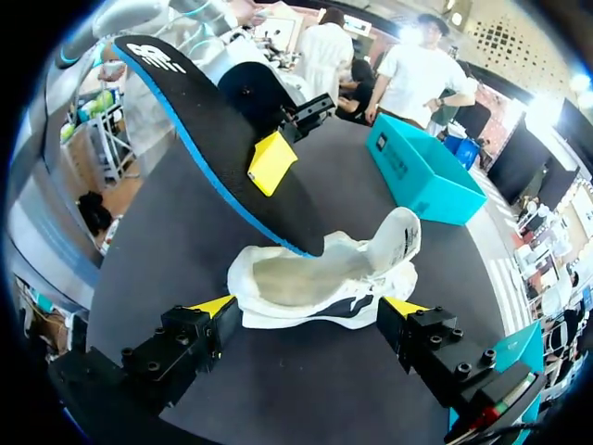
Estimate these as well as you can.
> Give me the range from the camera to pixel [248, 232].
12.8 in
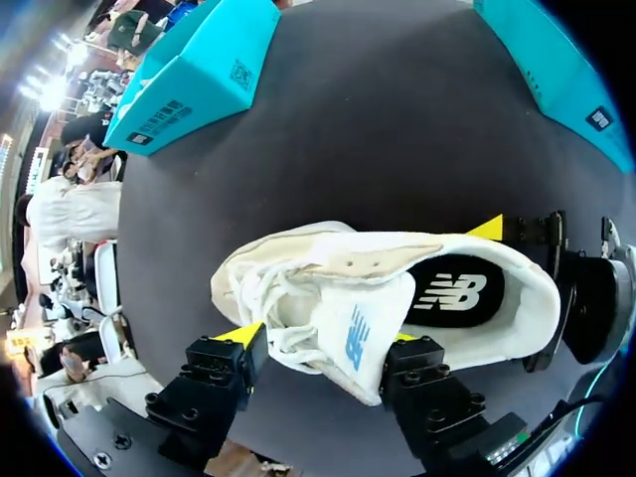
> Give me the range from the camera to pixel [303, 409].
8.8 in
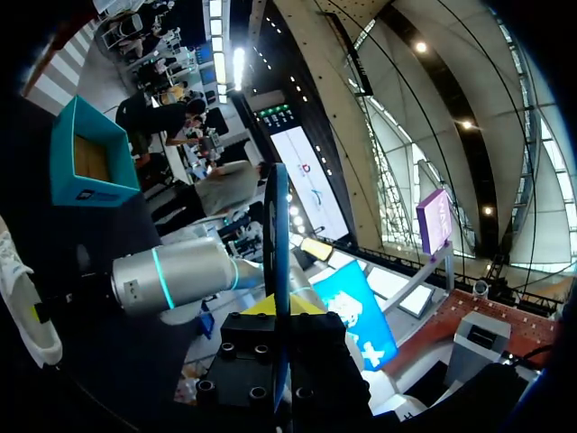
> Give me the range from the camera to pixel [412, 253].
168.8 in
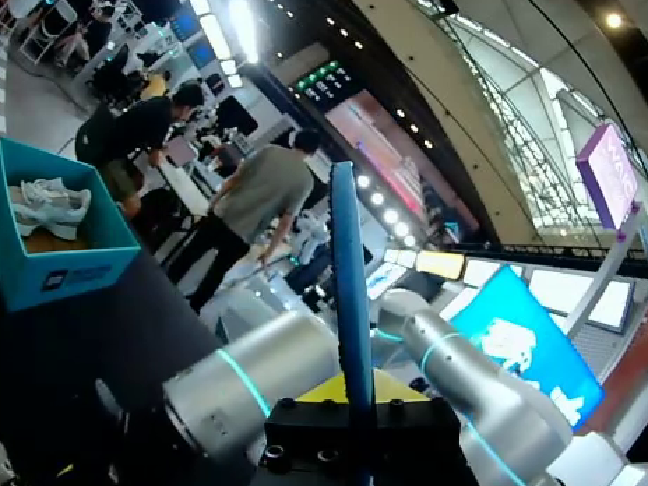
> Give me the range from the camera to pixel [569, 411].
37.1 in
